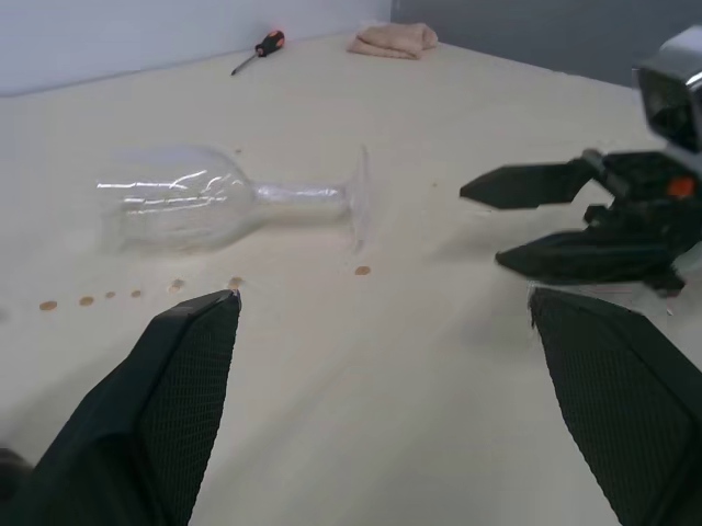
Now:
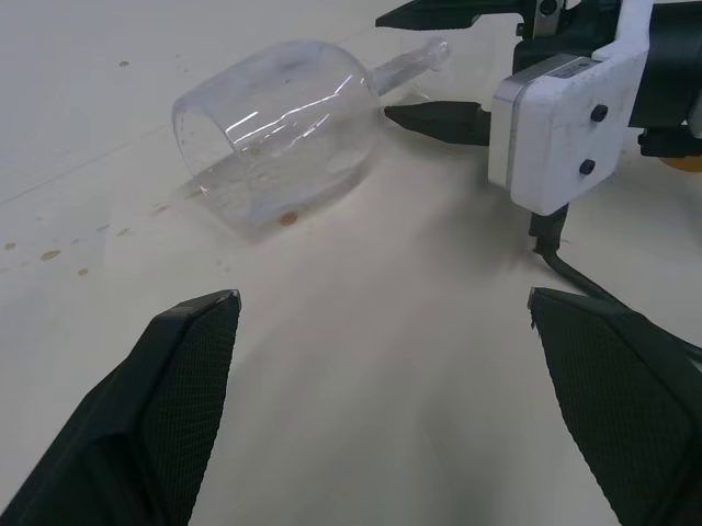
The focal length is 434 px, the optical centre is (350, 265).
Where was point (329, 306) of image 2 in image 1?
[387, 333]
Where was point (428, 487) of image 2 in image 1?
[453, 449]
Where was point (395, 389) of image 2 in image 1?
[432, 389]
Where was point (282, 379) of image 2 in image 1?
[356, 376]
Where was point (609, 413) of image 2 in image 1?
on the gripper
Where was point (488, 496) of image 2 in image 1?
[493, 456]
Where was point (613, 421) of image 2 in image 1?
on the gripper
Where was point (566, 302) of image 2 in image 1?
on the gripper
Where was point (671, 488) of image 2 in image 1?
on the gripper
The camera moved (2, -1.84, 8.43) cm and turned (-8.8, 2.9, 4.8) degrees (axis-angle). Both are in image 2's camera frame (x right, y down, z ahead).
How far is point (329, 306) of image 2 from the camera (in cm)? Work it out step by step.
Same point in image 1: (387, 333)
Lens distortion: small
Without the rotation = (387, 333) rotated by (8.8, -2.9, -4.8) degrees = (367, 263)
Shift in y = 263 - 306 = -43 px
Pixels from centre = 263 - 265 = -2 px
Depth = (focal length * move down - pixels from centre * move ahead) / shift = (434 * (-1.84) - (-2) * 8.43) / (-43) = (-798.56 - (-16.86)) / (-43) = -781.7 / (-43) = 18.2 cm
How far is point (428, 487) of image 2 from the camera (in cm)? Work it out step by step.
Same point in image 1: (453, 449)
Lens distortion: small
Without the rotation = (453, 449) rotated by (8.8, -2.9, -4.8) degrees = (437, 366)
Shift in y = 366 - 487 = -121 px
Pixels from centre = 366 - 265 = 101 px
Depth = (focal length * move down - pixels from centre * move ahead) / shift = (434 * (-1.84) - 101 * 8.43) / (-121) = (-798.56 - 851.43) / (-121) = -1649.99 / (-121) = 13.6 cm
